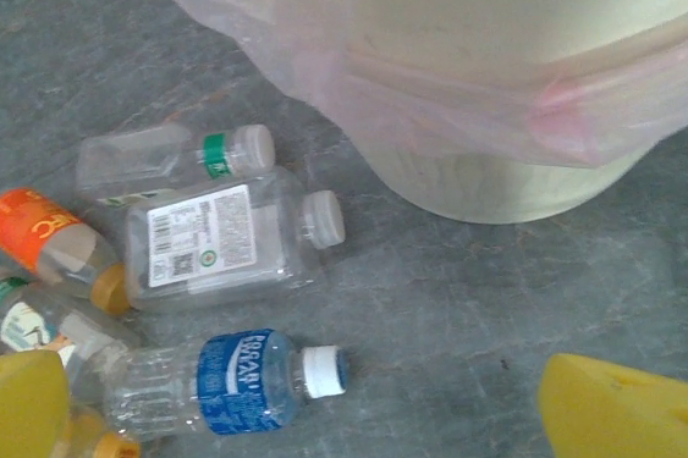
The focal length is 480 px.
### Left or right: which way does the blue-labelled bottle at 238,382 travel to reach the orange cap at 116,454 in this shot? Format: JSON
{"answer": "left"}

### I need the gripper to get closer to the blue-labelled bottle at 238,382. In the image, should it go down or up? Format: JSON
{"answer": "down"}

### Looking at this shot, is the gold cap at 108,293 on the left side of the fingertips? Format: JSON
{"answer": true}

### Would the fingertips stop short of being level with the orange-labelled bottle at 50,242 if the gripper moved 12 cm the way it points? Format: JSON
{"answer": true}

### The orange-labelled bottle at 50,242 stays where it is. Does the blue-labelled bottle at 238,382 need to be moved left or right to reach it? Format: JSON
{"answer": "left"}

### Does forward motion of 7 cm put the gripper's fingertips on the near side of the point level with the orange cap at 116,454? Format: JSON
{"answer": true}

